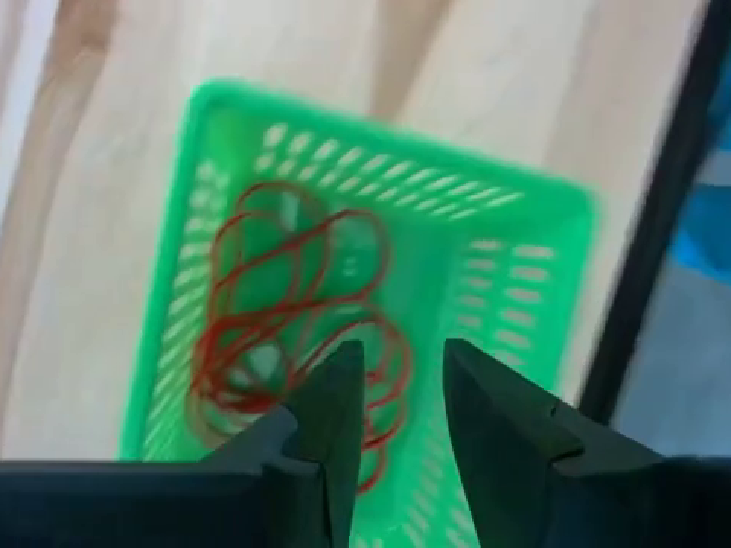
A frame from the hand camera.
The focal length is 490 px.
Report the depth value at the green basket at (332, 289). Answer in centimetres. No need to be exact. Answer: 18 centimetres
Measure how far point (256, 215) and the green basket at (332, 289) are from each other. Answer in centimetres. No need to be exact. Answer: 4 centimetres
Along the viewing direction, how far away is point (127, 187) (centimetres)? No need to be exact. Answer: 16 centimetres
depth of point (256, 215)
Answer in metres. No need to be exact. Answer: 0.17 metres
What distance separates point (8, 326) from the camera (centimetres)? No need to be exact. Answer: 16 centimetres
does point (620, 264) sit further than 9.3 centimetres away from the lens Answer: Yes
